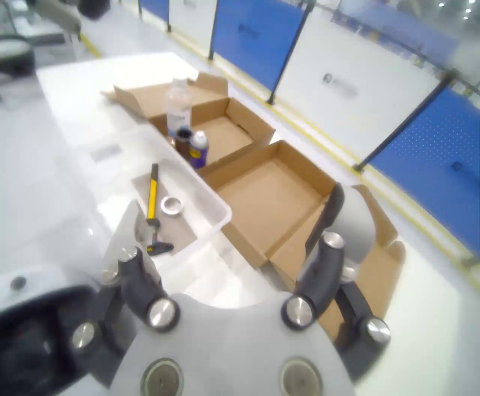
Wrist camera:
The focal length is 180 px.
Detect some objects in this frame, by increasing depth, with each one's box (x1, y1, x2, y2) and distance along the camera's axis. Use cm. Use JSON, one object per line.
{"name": "purple bottle", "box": [190, 130, 209, 169], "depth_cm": 40.8}
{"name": "white tape roll", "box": [160, 196, 183, 216], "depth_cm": 41.1}
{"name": "clear plastic bottle", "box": [166, 78, 192, 145], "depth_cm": 42.5}
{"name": "translucent plastic bin", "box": [74, 124, 232, 261], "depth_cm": 44.0}
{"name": "open cardboard box", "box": [200, 141, 405, 339], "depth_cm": 49.5}
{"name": "open cardboard box", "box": [105, 72, 274, 165], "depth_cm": 63.3}

